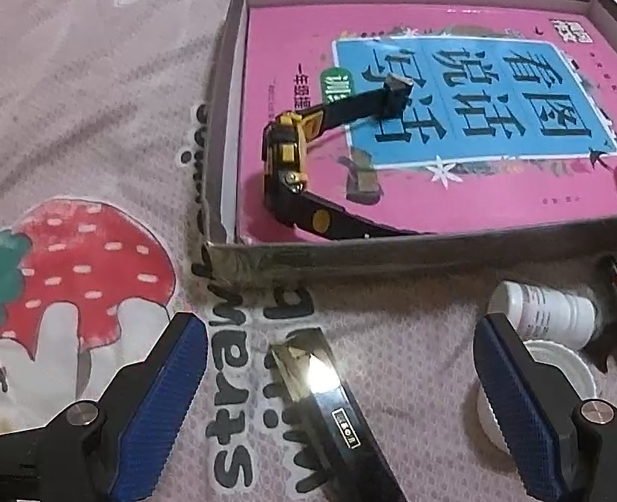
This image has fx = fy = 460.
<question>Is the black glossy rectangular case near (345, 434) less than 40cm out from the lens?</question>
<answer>Yes.</answer>
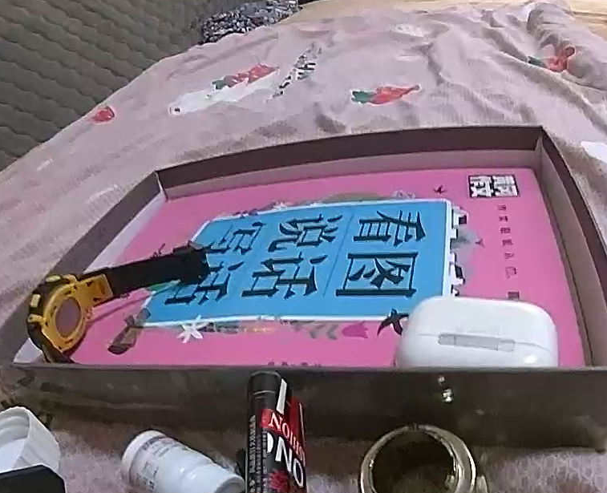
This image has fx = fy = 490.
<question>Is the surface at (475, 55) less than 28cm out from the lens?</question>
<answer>No.</answer>
